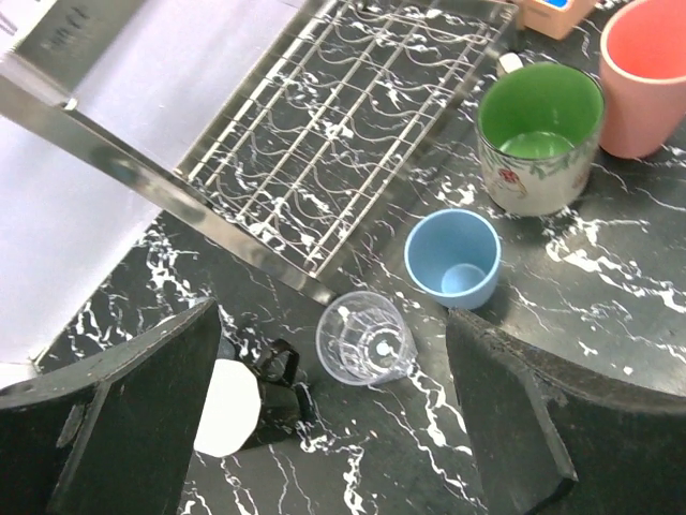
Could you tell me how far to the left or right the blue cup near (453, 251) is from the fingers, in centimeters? right: 12.0 centimeters
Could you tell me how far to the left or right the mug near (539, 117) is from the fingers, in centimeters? right: 21.1 centimeters
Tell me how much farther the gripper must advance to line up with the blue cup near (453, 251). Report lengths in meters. about 0.200 meters
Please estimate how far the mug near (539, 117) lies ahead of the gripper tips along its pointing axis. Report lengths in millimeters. about 311 millimeters
